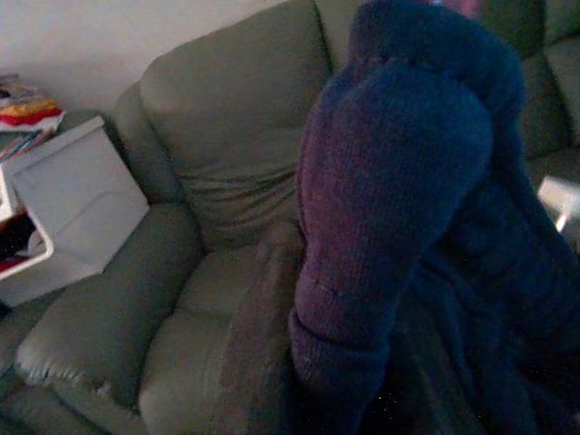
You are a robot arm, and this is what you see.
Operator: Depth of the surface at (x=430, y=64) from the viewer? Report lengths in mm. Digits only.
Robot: 53
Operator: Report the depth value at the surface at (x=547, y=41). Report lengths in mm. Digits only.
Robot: 878
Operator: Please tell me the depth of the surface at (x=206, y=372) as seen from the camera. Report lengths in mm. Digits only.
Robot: 662
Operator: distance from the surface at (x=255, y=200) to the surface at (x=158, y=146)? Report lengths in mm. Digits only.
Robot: 323
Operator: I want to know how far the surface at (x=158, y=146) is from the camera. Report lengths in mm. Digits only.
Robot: 1026
